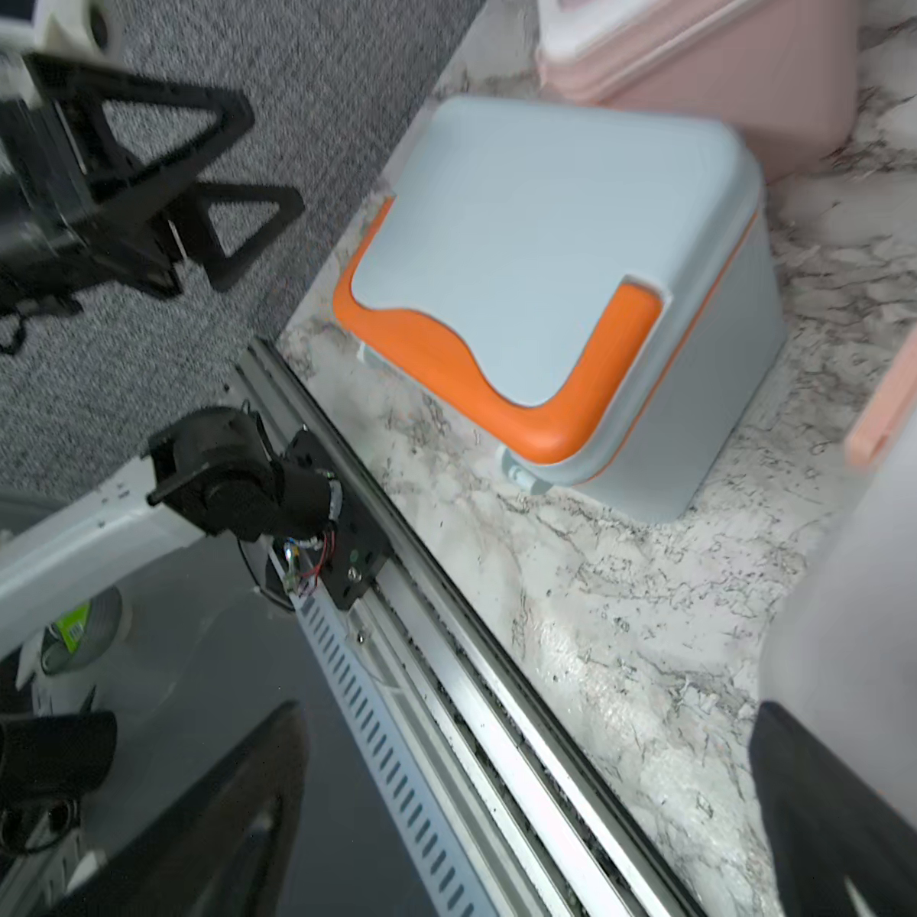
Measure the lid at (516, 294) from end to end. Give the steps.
Actual size: about 14.8 cm
Opposite edges: (453, 404), (623, 113)
Apparent size = sqrt((623 - 453)^2 + (404 - 113)^2) = 337 px
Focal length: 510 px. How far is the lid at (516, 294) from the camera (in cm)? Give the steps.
Distance = focal length * actual size / apparent size = 510 * 14.8 / 337 = 22.4 cm
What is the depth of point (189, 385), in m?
0.676
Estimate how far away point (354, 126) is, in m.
0.652
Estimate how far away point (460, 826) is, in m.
0.345
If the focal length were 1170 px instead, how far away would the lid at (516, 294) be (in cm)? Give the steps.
Distance = focal length * actual size / apparent size = 1170 * 14.8 / 337 = 51.4 cm
